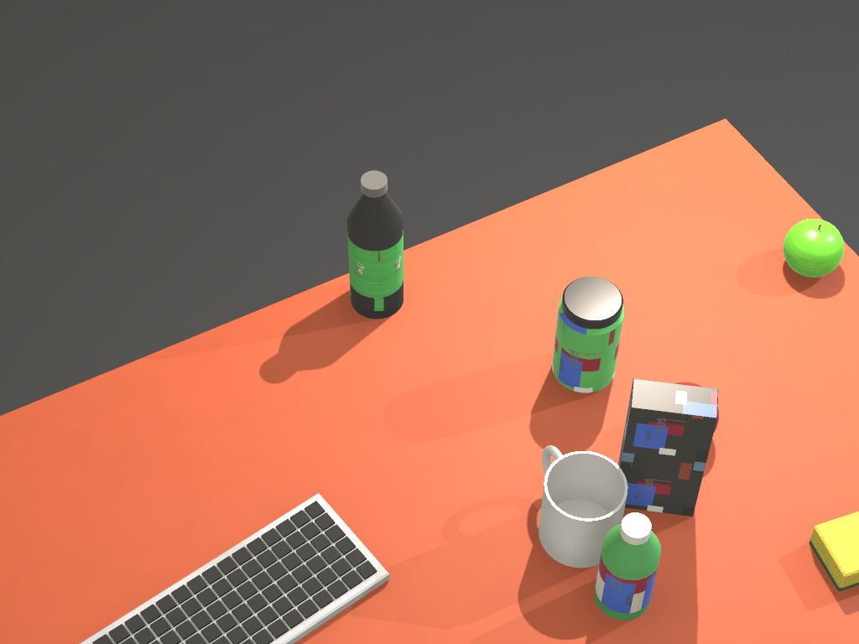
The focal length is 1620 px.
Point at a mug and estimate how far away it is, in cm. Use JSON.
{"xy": [580, 497], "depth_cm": 178.9}
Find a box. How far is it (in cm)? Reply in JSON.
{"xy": [667, 444], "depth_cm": 168.8}
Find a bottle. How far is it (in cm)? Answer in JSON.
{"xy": [627, 568], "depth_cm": 162.6}
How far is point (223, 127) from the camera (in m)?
3.13
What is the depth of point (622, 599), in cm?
167.0
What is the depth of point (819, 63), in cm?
326.1
